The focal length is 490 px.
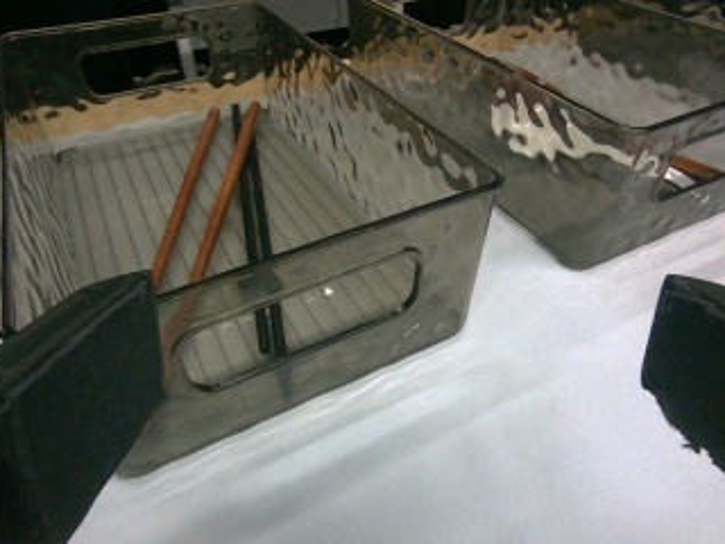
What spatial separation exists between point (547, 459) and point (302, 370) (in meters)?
0.09

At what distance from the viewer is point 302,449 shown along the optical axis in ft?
0.58

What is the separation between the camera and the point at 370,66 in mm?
363

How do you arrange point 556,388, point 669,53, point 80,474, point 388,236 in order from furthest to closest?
1. point 669,53
2. point 556,388
3. point 388,236
4. point 80,474

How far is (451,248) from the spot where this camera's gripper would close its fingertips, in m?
0.07

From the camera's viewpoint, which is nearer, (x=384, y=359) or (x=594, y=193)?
(x=384, y=359)

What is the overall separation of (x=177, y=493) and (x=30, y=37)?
278 millimetres

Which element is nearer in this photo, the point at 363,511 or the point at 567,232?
the point at 363,511

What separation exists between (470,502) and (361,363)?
0.203 feet

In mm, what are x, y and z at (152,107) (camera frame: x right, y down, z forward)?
(-147, -116, 343)

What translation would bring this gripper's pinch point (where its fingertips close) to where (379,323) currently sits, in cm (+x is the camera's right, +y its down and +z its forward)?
(-0.2, 1.1, 6.8)

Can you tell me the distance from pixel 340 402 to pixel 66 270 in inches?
5.49

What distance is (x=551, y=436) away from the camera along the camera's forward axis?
0.18 metres

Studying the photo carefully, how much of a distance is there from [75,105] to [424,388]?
0.953ft

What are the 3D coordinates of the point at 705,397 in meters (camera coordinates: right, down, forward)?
(0.050, 0.018, 0.072)

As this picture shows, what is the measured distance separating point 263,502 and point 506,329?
0.12m

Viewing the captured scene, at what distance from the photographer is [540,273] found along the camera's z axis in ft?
0.81

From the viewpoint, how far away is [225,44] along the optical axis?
337mm

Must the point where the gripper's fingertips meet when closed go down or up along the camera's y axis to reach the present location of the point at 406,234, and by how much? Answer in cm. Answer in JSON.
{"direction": "up", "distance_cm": 2.0}

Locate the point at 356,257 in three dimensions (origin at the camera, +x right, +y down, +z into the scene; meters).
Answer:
(-0.002, -0.005, 0.152)

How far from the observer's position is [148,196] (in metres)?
0.29

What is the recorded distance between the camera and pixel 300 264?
0.464 feet

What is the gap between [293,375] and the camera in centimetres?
17.6

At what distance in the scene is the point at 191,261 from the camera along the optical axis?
24.7 cm

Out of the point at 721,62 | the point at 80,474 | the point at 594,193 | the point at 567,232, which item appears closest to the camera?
the point at 80,474

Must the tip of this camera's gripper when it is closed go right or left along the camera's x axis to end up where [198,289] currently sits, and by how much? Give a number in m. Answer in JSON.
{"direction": "left", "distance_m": 0.052}

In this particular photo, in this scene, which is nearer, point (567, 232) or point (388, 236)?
point (388, 236)
